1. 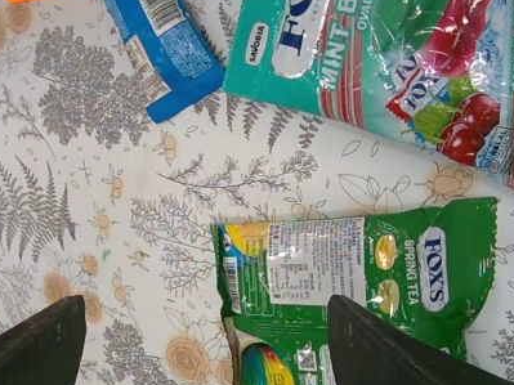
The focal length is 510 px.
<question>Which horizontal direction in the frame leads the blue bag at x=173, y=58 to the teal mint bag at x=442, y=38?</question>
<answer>right</answer>
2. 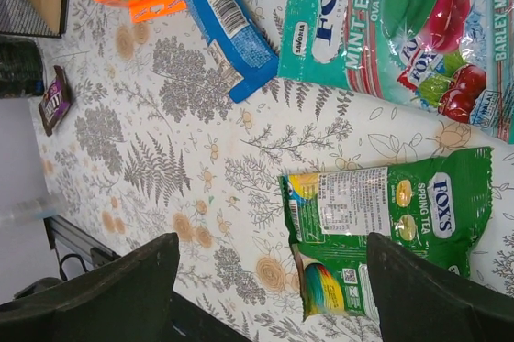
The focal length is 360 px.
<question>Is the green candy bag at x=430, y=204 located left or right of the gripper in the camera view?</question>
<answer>right</answer>
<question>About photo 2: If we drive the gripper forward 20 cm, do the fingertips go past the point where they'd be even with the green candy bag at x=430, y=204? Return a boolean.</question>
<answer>true</answer>
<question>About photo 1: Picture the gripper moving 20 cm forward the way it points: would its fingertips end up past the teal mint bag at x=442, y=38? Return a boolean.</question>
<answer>true</answer>
